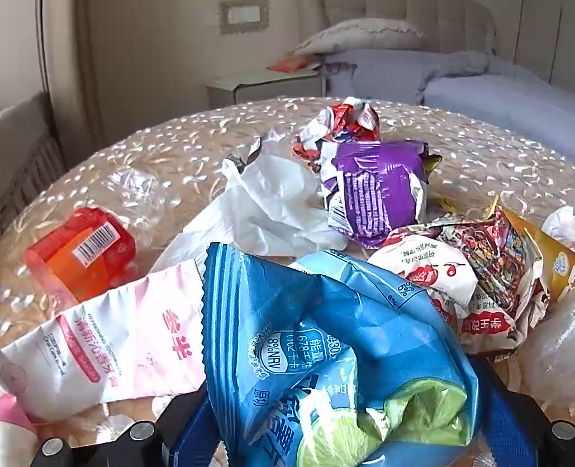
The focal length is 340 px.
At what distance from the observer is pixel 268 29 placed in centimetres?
161.4

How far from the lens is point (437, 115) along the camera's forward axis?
51.8 cm

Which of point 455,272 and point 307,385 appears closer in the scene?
point 307,385

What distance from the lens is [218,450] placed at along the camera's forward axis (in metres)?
0.117

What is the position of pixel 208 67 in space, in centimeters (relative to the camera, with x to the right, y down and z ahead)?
(-43.0, -84.2, 158.2)

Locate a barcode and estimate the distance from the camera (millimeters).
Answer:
[84, 251], 179 millimeters

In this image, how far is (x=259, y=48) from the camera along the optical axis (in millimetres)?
1653

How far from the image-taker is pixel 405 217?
0.178m

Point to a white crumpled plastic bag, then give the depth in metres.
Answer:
(265,204), 0.193 metres

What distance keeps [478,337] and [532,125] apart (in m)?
1.007

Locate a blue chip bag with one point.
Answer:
[343, 377]

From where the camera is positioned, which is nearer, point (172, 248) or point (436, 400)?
point (436, 400)

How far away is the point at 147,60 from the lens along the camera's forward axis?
1.400 metres

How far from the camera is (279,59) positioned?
65.11 inches

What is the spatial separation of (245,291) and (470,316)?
86 mm

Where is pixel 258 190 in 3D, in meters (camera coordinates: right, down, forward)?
(-0.016, -0.024, 0.190)

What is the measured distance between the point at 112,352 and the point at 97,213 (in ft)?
0.349

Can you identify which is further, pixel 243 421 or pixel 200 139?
pixel 200 139

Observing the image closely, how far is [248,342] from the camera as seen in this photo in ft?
0.254

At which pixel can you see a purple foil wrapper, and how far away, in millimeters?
(377, 193), 182 millimeters

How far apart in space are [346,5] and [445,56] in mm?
617
